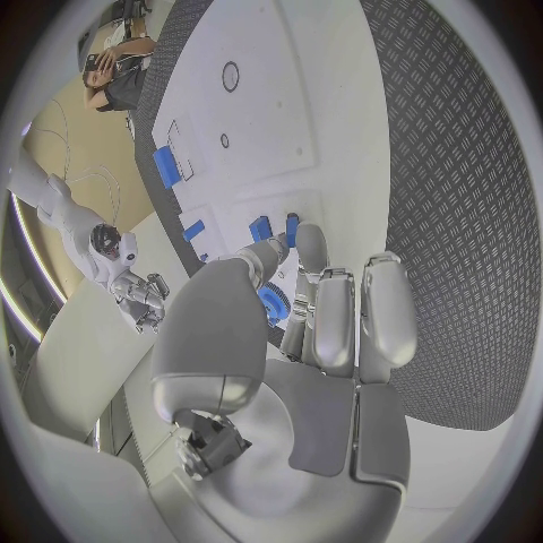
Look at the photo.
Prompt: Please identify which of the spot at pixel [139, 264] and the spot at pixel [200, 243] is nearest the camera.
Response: the spot at pixel [200, 243]

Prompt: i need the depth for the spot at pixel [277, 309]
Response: 8.9 inches

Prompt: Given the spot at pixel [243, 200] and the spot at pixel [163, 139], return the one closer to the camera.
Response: the spot at pixel [243, 200]

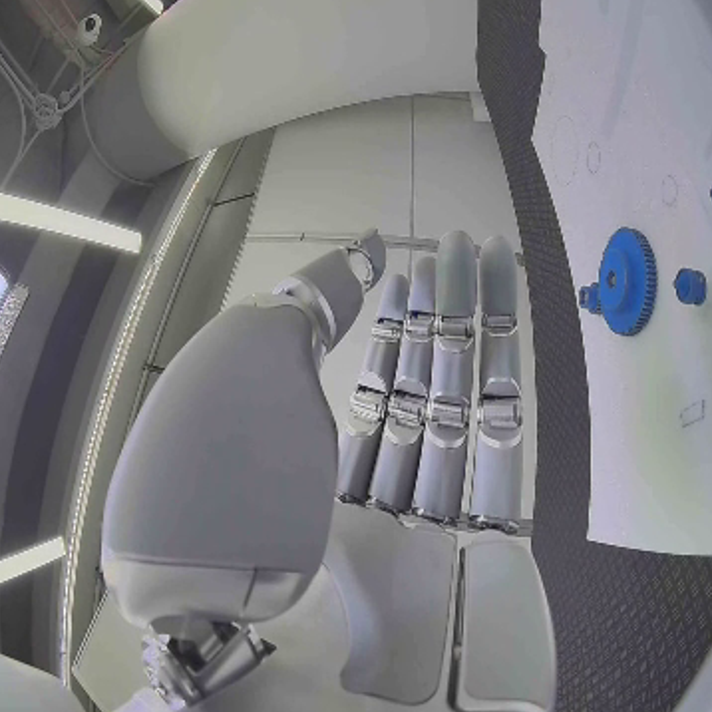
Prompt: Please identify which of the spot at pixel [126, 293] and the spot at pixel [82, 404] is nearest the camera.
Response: the spot at pixel [82, 404]

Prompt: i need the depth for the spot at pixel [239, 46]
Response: 35.9 inches

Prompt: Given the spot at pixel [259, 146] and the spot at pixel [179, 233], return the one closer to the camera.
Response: the spot at pixel [179, 233]

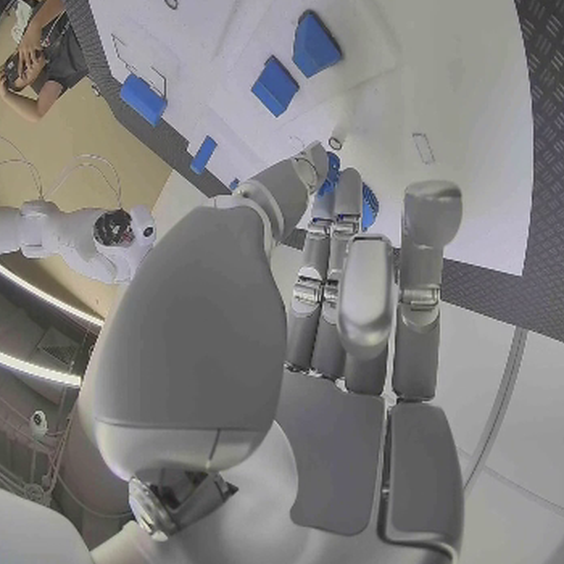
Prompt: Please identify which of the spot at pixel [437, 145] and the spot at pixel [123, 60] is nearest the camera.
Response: the spot at pixel [437, 145]

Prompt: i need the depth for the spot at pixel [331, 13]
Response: 2.4 inches

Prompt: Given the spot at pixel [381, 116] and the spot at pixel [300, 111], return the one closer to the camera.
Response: the spot at pixel [381, 116]

